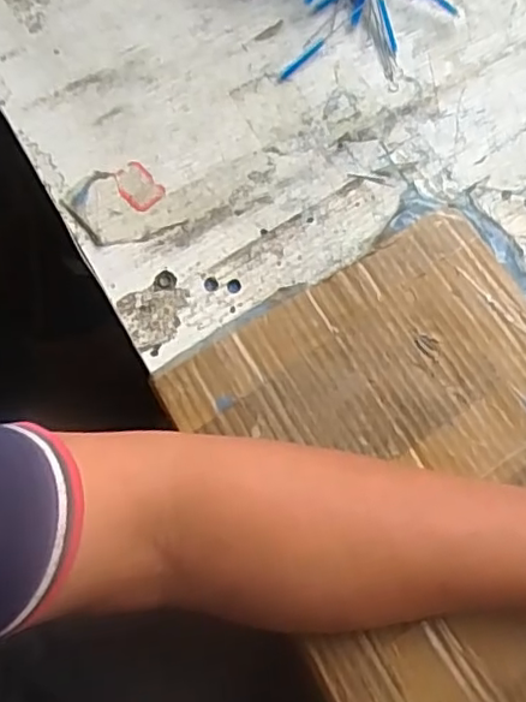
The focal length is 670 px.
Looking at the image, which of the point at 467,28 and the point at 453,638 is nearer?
the point at 453,638

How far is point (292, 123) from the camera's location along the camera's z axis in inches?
17.92

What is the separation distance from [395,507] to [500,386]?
0.112 m

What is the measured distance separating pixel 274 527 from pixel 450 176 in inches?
10.15

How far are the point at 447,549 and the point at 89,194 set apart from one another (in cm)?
31.4

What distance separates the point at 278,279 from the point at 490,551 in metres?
0.202

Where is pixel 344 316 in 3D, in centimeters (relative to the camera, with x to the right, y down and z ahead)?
(5.1, -2.3, 41.4)

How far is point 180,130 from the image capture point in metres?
0.462

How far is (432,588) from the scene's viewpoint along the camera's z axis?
0.324 m

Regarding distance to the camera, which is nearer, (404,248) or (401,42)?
(404,248)

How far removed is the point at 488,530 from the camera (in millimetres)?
322

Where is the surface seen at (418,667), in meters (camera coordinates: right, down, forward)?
(0.082, 0.159, 0.362)

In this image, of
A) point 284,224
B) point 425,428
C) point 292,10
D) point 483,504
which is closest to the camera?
point 483,504

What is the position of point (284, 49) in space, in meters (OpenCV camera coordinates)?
(0.015, -0.225, 0.474)

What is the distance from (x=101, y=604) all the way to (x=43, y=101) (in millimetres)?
336

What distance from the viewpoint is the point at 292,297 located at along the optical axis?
16.55 inches

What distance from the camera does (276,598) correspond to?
32.7 cm

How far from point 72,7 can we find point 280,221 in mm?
242

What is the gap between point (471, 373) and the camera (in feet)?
1.296

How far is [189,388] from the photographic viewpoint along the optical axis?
41.1 centimetres

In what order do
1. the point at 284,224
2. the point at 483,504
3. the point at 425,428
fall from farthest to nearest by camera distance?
the point at 284,224, the point at 425,428, the point at 483,504

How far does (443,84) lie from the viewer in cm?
45.4

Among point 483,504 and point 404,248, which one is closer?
point 483,504
